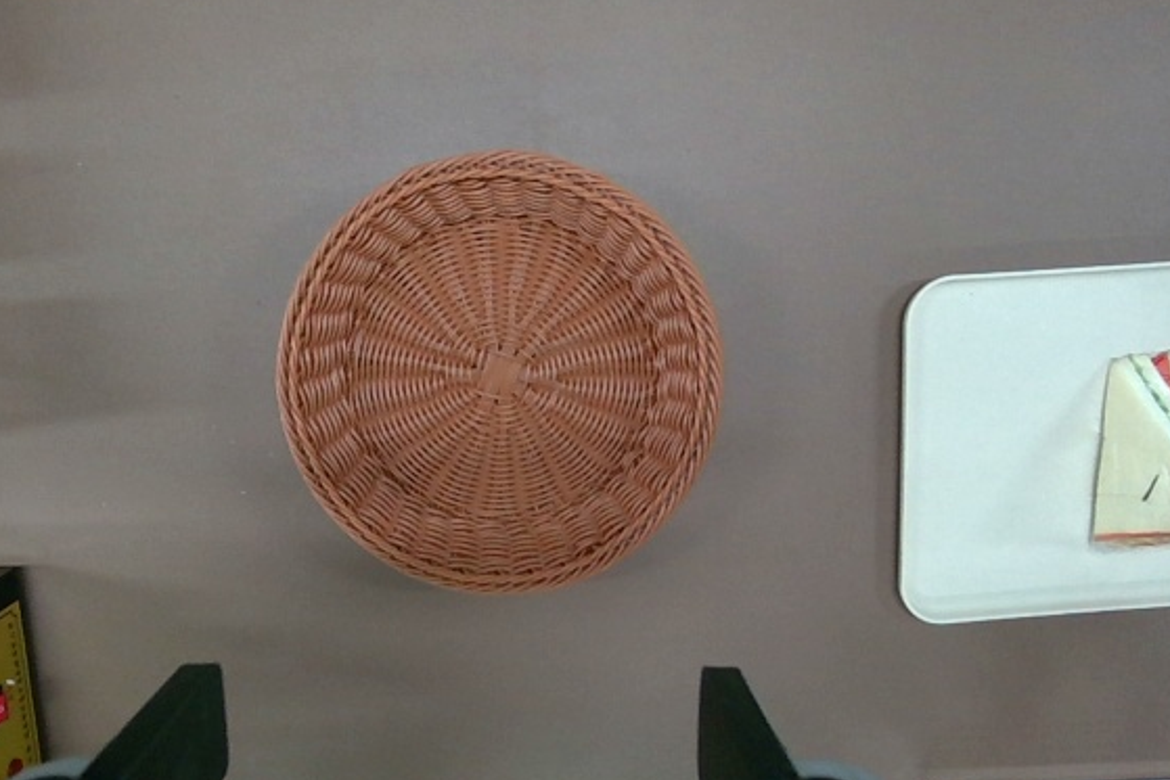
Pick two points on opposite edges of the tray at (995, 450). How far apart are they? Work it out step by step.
Actual size ≈ 26.5 cm
Edge pixels: (1046, 270), (1046, 613)
Size in the image = 613 - 270 = 343 px
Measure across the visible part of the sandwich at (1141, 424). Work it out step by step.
Actual size ≈ 14.5 cm
Edge pixels: (1141, 354), (1141, 542)
Size in the image = 542 - 354 = 188 px
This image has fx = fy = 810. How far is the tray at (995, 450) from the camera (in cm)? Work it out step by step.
Depth = focal length × actual size / size in the image = 810 × 26.5 / 343 = 62.6 cm
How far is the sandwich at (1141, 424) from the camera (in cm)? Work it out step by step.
Depth = focal length × actual size / size in the image = 810 × 14.5 / 188 = 62.5 cm
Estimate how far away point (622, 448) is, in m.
0.586
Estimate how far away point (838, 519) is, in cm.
61.5
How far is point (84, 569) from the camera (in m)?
0.605
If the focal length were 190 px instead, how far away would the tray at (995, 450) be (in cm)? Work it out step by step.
Depth = focal length × actual size / size in the image = 190 × 26.5 / 343 = 14.7 cm
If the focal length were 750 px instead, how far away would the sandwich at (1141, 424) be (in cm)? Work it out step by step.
Depth = focal length × actual size / size in the image = 750 × 14.5 / 188 = 57.8 cm
